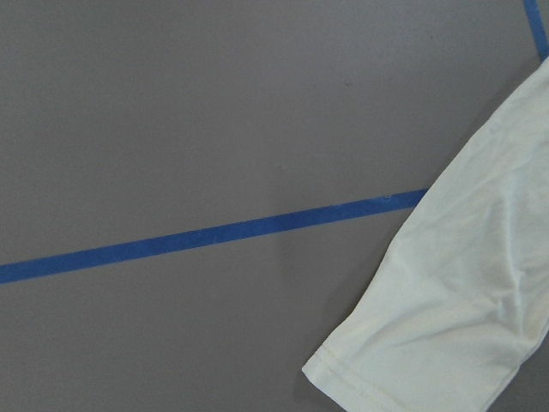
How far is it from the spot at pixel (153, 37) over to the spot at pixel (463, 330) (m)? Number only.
0.253
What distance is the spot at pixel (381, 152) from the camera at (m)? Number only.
0.246
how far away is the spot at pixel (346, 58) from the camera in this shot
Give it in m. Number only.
0.253
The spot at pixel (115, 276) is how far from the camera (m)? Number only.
0.219
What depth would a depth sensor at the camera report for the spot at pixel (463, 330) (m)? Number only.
0.232
